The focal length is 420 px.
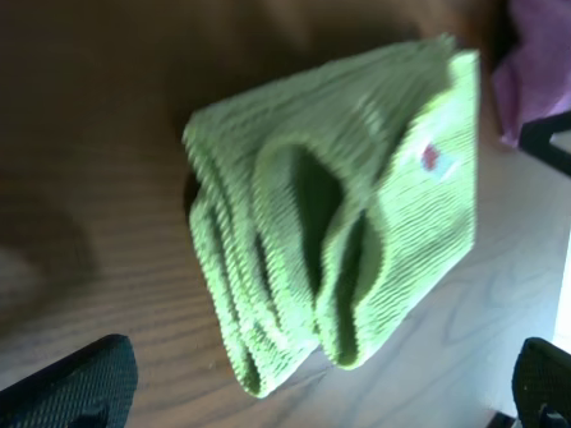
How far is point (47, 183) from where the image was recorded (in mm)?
105

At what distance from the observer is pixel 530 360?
8.4 centimetres

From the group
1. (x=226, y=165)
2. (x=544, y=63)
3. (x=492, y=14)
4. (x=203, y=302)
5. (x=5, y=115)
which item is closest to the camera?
(x=5, y=115)

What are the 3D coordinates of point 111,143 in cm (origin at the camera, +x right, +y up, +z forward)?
(-4.6, 1.9, 11.5)

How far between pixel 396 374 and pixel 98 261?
21.5 centimetres

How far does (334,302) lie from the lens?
0.456 feet

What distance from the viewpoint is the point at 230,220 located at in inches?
4.89

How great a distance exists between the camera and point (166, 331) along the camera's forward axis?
13.6cm

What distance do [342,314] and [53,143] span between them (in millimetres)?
100

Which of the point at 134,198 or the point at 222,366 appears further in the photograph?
the point at 222,366

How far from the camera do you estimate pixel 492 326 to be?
16.75 inches

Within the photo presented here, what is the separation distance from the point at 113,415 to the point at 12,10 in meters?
0.09

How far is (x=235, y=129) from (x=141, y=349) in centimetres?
7.3

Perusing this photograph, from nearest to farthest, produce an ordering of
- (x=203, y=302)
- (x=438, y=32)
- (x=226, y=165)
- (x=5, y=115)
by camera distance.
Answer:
(x=5, y=115), (x=226, y=165), (x=203, y=302), (x=438, y=32)

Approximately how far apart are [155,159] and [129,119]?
1.3 centimetres

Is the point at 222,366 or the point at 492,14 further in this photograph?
the point at 492,14

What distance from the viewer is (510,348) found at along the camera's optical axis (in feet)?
1.67

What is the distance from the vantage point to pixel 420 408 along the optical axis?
0.31 metres

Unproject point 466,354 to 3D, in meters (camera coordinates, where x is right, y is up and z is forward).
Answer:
(0.170, -0.131, 0.374)

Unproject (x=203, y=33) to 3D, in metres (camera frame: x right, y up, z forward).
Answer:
(-0.025, 0.055, 0.129)

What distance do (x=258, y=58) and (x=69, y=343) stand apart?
0.11 metres

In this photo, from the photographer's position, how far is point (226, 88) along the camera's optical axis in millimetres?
138

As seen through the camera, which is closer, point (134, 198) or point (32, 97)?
point (32, 97)
